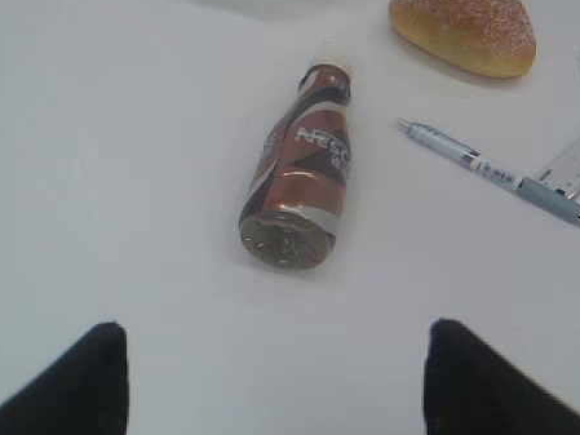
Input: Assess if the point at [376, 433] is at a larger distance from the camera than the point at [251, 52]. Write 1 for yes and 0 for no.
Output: 0
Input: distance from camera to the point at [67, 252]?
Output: It's 39.9 centimetres away.
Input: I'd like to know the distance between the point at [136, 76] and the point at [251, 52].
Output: I'd say 9.4 centimetres.
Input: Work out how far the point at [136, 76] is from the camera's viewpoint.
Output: Around 49.1 centimetres.
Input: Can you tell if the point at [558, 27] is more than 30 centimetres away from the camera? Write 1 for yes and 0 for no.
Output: 1
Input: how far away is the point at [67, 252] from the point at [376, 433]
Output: The distance is about 21.5 centimetres.
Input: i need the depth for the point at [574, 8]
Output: Approximately 54.7 centimetres.
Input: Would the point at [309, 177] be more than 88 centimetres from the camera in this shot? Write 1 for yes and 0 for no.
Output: 0
